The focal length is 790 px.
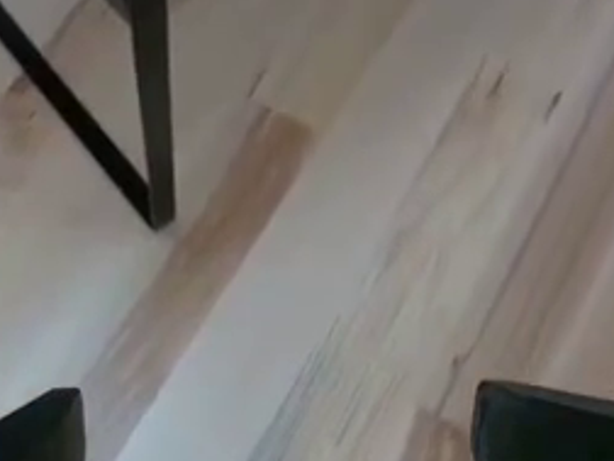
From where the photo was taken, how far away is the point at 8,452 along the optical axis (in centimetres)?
7.8

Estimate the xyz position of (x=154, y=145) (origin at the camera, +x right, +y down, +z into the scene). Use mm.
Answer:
(-54, -29, 272)

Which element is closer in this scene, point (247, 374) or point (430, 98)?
point (247, 374)

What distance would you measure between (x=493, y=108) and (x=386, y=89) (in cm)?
5.0

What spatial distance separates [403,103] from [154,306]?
149 millimetres

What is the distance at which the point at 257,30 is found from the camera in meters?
0.381

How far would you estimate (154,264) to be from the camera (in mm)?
329

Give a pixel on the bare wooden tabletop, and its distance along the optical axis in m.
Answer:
(517,206), 0.365 m

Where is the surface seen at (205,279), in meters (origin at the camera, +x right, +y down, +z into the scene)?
(-0.044, 0.021, 0.330)

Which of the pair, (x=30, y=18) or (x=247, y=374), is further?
(x=30, y=18)

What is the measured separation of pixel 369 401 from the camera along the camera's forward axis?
321mm

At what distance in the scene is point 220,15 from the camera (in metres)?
0.381

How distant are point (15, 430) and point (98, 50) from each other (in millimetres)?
306

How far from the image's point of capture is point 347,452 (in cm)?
31.1

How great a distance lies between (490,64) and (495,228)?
0.084 m

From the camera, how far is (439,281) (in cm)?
34.6

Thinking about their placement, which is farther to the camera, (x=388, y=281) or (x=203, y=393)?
(x=388, y=281)

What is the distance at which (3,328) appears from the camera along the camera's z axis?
0.308m
